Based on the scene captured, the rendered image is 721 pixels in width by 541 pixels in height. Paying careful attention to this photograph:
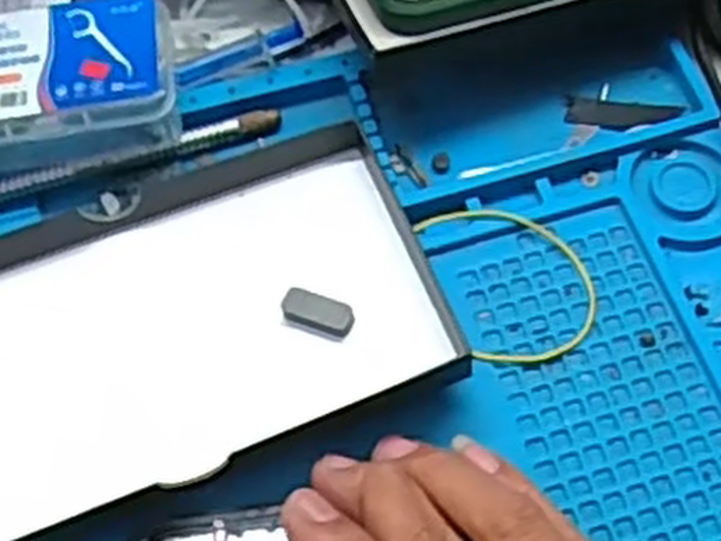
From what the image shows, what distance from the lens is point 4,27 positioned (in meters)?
0.388

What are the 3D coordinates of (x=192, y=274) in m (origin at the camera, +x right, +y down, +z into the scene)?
(-0.056, 0.001, 0.366)

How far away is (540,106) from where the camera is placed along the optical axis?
0.407 meters

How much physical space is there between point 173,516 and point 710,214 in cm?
20.9

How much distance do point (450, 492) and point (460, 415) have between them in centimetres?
4.2

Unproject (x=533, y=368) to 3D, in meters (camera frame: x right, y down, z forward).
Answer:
(0.057, 0.032, 0.349)

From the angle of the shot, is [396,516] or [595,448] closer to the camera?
[396,516]

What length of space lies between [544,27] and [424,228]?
4.39 inches

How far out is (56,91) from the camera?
372 mm

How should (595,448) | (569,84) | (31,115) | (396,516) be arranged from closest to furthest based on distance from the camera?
(396,516) → (595,448) → (31,115) → (569,84)

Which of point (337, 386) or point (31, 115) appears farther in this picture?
point (31, 115)

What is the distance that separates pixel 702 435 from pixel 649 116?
0.429ft

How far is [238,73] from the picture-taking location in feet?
1.352

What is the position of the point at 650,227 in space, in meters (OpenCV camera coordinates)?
(0.104, -0.015, 0.372)

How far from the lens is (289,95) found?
410mm

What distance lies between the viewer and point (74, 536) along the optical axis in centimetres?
32.8

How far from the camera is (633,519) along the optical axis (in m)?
0.321

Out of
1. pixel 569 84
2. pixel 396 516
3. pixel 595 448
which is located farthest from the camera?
pixel 569 84

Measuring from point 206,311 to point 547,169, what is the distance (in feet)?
0.436

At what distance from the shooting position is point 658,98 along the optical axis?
0.402 meters

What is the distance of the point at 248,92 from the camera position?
1.341 feet

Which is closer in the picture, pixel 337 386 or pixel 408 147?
pixel 337 386

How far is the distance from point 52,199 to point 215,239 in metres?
0.067
